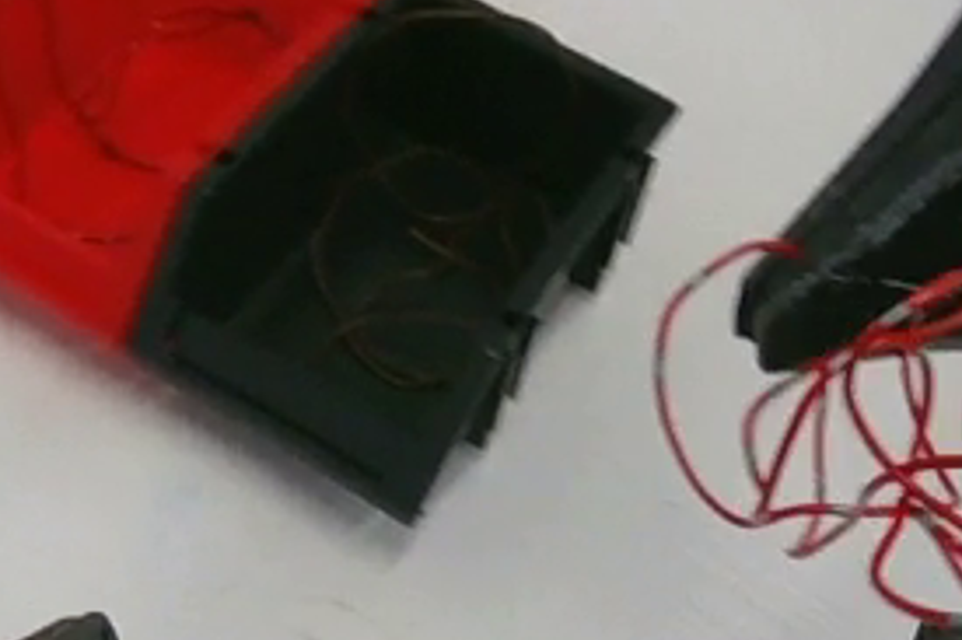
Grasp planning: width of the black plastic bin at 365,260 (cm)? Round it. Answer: 12 cm.
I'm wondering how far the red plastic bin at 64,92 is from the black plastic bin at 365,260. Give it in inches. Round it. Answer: 5 in.
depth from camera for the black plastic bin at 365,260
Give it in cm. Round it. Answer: 54 cm.
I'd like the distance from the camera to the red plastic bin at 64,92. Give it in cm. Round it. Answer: 54 cm.
